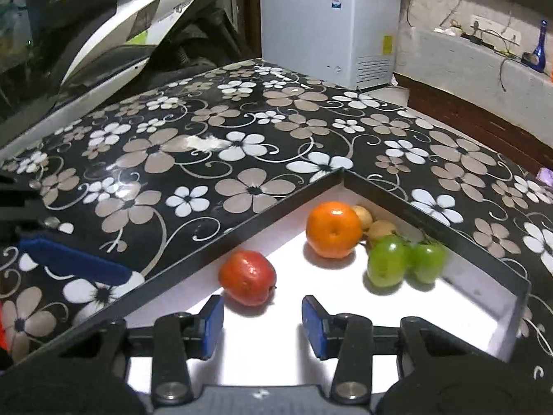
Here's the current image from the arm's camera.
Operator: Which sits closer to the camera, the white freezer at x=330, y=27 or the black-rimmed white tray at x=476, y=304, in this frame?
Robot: black-rimmed white tray
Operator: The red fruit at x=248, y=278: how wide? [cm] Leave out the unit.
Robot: 3.4
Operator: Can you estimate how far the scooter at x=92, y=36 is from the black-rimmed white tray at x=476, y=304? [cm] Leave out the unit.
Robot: 114.6
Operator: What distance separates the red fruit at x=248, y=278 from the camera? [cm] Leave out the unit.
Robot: 17.6
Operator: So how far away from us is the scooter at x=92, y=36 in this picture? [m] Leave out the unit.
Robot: 0.752
